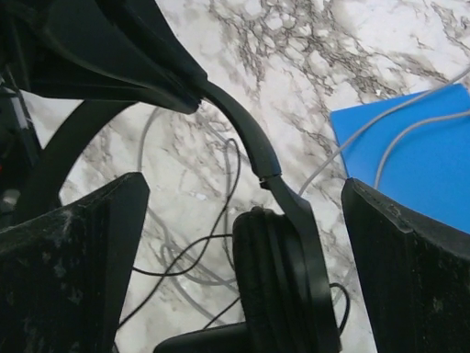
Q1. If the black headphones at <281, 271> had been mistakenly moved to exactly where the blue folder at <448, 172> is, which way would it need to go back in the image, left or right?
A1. left

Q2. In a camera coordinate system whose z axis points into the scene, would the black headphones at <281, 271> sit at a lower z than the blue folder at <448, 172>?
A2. yes

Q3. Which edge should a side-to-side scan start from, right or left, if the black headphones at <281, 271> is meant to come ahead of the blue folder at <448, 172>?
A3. left

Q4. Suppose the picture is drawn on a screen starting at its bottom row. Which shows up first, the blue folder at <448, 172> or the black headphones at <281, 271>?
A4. the black headphones

